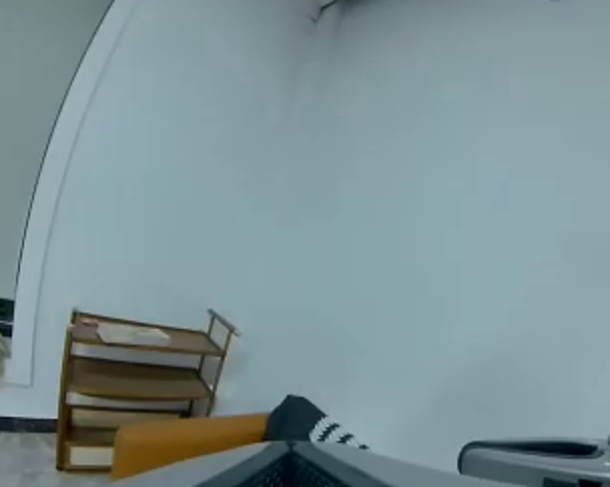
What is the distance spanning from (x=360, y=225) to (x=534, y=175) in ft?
2.058

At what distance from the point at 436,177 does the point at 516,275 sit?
43.2cm

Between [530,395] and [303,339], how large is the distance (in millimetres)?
846

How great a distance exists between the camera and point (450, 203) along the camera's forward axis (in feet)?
3.130

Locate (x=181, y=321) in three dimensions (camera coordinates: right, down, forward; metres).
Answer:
(-0.644, 0.396, 1.469)

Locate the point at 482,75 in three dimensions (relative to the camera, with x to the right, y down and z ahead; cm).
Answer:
(63.8, -63.2, 98.2)

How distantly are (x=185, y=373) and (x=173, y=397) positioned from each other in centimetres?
25.5

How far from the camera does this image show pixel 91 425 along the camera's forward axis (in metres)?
1.132

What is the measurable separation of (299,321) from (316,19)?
183.3 centimetres

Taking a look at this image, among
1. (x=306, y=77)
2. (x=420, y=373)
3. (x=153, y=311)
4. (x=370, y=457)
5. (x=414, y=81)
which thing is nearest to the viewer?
(x=370, y=457)

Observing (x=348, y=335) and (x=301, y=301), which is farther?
(x=301, y=301)

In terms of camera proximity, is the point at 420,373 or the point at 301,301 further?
the point at 301,301

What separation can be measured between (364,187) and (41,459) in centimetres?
187.4

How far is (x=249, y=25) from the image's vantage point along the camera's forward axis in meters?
1.496

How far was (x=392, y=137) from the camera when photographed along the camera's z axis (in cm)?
120.0

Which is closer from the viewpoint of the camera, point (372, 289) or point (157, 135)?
point (372, 289)

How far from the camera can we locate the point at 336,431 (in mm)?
927

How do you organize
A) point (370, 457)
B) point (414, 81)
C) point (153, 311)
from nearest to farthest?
point (370, 457) < point (414, 81) < point (153, 311)

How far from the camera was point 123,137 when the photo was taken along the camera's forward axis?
47.59 inches

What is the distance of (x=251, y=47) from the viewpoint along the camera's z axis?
60.06 inches

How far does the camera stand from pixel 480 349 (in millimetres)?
749

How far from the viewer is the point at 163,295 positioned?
55.14 inches

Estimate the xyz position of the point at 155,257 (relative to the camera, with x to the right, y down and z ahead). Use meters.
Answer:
(-0.710, 0.053, 1.358)
